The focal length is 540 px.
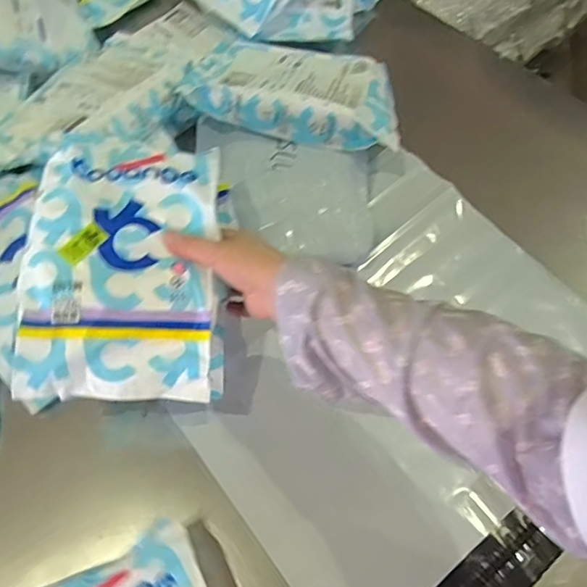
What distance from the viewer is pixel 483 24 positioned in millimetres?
1773

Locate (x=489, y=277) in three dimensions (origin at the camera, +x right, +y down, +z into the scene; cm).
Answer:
(24.0, -2.0, 65.7)

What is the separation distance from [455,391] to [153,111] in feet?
1.721

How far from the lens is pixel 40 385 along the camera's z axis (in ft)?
1.503

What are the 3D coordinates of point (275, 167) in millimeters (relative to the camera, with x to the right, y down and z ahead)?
(-23, -156, 661)

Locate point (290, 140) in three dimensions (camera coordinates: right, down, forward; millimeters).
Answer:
(-4, -194, 681)

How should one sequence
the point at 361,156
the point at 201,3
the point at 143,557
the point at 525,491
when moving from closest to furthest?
the point at 525,491, the point at 143,557, the point at 361,156, the point at 201,3

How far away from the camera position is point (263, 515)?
1.714ft

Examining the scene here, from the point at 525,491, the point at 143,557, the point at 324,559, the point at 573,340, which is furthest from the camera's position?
the point at 573,340

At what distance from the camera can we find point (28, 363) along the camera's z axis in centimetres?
45.4

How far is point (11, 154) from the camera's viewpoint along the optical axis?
65.8 cm

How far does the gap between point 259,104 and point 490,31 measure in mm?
1522

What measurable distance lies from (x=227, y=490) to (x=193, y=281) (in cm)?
21.1

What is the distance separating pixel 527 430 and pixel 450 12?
1.661 m

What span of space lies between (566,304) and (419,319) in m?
0.342

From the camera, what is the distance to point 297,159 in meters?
0.663

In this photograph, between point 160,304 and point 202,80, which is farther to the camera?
point 202,80

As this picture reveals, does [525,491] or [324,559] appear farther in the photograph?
[324,559]

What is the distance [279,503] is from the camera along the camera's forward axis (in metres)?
0.527

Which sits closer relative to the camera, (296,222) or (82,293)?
(82,293)

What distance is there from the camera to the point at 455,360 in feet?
1.211

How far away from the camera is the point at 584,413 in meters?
0.302

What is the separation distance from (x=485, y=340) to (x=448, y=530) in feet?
0.814
